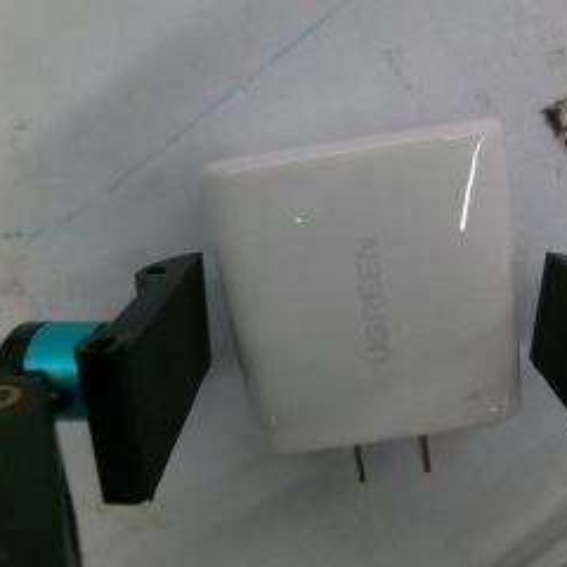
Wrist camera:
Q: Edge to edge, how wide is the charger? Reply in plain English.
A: The real width of the charger is roughly 0.045 meters.
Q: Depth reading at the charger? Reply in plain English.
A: Along the camera's viewing axis, the charger is 0.078 meters out.
